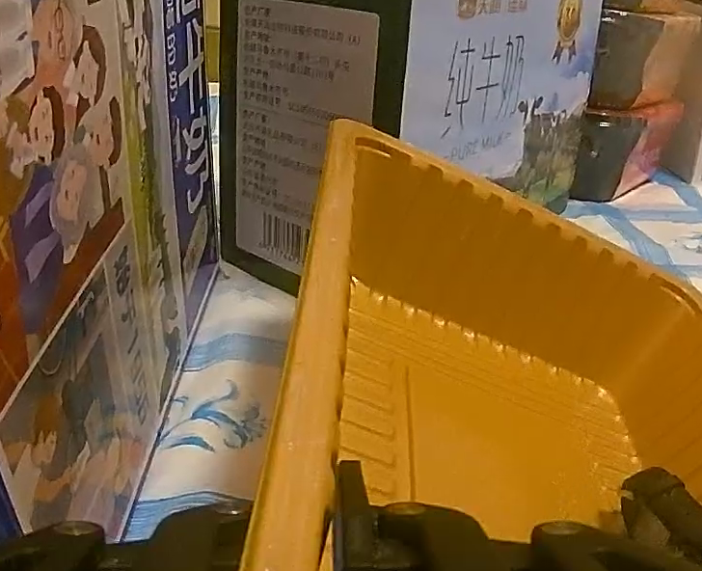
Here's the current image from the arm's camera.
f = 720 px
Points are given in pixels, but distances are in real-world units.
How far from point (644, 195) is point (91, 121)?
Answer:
53.7cm
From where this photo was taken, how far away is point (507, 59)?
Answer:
39.1cm
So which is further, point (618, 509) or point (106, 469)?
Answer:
Point (618, 509)
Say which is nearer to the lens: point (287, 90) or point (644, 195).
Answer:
Point (287, 90)
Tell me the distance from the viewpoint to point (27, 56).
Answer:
15.7cm
